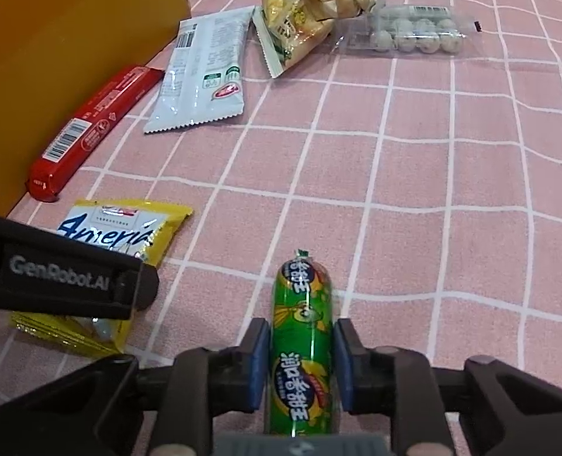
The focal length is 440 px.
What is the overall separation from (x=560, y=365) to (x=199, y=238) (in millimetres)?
168

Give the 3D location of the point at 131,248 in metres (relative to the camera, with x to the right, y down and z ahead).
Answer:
(-0.066, 0.009, 0.186)

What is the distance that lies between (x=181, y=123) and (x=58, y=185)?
0.08 m

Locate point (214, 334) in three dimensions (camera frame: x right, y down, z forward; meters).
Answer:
(-0.027, 0.044, 0.175)

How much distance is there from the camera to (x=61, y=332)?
168mm

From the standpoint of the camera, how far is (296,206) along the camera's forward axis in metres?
0.21

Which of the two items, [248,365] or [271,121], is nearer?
[248,365]

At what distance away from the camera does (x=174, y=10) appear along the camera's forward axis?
1.034 ft

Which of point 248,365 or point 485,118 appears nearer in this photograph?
point 248,365

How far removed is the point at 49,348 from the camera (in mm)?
178

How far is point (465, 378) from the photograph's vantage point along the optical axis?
85 millimetres

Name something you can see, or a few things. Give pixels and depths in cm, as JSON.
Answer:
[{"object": "short green foil-wrapped sausage", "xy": [302, 347], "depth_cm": 12.9}]

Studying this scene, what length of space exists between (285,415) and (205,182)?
0.14 meters

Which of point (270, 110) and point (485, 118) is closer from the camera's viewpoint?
point (485, 118)

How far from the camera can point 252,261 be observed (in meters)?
0.19

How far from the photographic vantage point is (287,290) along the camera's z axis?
144 millimetres

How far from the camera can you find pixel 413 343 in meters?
0.16

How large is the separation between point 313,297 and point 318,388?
31mm
